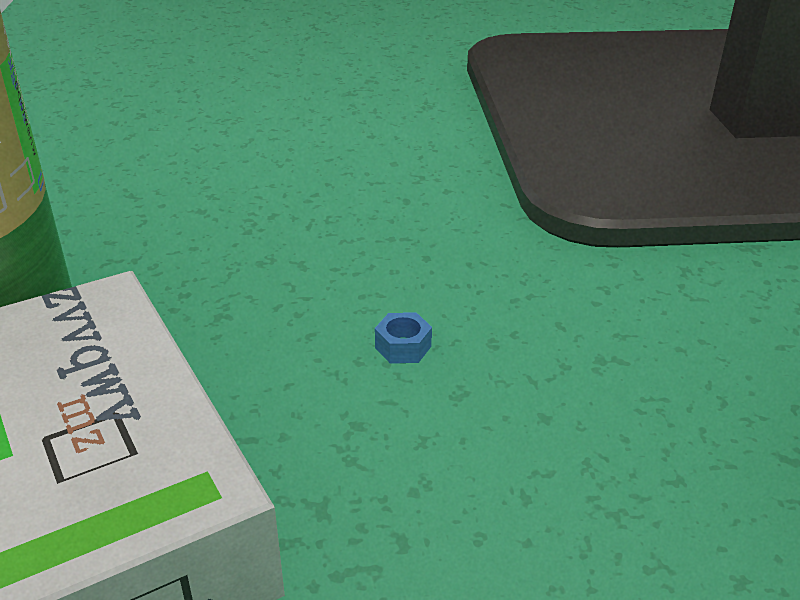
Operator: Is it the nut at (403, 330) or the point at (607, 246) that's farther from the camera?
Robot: the point at (607, 246)
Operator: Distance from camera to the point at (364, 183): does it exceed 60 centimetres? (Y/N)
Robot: N
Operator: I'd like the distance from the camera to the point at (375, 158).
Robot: 31.6 centimetres
